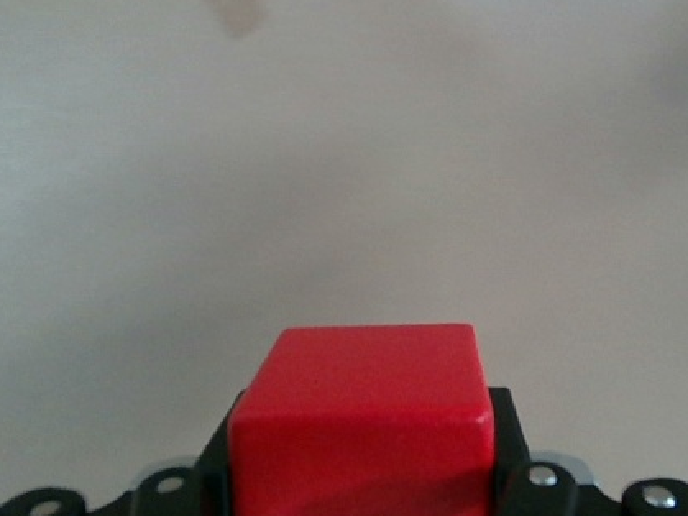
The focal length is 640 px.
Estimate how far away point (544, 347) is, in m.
0.396
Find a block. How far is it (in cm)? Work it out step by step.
Location: (362, 428)
Edge pixels: (229, 445), (493, 445)
Size in the image = 493 - 229 = 264 px
Real size ≈ 5.0 cm
Distance from the camera = focal length * real size / size in the image = 640 * 5.0 / 264 = 12.1 cm
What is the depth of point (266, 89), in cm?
34.6
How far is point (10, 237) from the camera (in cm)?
35.3
